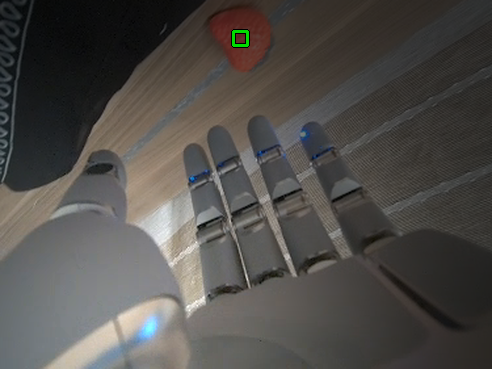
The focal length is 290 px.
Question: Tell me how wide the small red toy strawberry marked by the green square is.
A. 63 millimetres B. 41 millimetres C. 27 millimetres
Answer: B. 41 millimetres

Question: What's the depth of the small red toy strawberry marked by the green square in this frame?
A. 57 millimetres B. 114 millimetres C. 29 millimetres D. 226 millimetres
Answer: D. 226 millimetres

